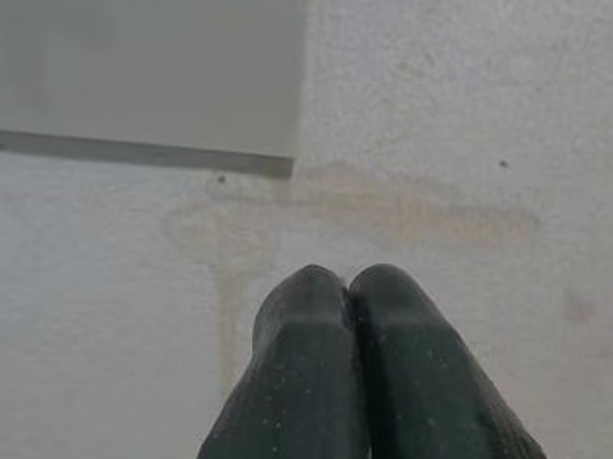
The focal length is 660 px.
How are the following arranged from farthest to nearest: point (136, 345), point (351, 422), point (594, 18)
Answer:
1. point (136, 345)
2. point (594, 18)
3. point (351, 422)

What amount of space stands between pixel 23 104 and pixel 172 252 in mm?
100

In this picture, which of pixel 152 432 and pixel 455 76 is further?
pixel 152 432

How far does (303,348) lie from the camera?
0.070m

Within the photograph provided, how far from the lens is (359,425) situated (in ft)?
0.209

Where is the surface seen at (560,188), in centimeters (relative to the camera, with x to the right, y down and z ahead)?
(11.8, -1.9, 31.0)

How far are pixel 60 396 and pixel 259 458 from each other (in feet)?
1.133

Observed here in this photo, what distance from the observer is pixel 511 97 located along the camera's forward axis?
0.975 feet

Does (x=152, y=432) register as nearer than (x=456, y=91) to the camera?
No

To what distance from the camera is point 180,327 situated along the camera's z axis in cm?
34.6

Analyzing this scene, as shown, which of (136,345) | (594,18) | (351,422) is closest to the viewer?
(351,422)

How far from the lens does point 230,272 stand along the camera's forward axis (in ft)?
1.093

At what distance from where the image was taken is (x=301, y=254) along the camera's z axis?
0.328 m

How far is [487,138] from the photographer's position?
304mm

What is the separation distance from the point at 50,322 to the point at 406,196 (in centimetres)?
20.2

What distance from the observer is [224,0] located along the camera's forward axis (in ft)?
0.940

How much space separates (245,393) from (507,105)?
261 mm

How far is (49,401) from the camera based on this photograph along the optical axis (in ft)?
1.206

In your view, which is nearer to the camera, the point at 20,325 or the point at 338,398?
the point at 338,398

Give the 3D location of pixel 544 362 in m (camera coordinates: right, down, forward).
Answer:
(0.123, 0.069, 0.340)

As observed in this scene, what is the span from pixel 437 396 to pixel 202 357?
11.77 inches

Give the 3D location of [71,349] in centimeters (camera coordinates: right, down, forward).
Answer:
(-13.0, 6.7, 35.5)

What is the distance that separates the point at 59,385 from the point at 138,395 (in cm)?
4.6
